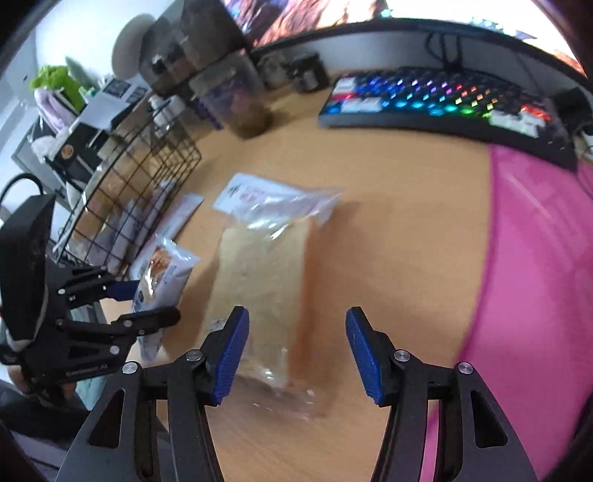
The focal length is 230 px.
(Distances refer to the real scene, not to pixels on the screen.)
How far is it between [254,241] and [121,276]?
0.234 metres

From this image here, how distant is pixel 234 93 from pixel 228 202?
144 millimetres

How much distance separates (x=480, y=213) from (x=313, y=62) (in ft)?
1.051

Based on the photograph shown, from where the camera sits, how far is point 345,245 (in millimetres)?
163

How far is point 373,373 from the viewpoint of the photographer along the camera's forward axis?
73 millimetres

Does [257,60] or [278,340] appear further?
[257,60]

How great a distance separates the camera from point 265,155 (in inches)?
10.28

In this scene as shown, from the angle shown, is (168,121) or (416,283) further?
(168,121)

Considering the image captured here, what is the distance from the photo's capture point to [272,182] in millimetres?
229

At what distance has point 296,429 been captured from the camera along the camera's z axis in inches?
4.44

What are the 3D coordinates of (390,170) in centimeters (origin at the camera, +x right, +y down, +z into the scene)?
(8.3, -6.9, 17.9)

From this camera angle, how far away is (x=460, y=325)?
106mm

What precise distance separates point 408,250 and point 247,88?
0.264 m

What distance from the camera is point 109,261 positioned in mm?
234

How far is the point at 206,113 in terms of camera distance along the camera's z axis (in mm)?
337

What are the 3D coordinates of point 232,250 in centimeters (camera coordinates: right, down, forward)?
(-4.9, 0.1, 17.2)

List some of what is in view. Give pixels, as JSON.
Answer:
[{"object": "clear-wrapped bread slice", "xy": [259, 289]}]
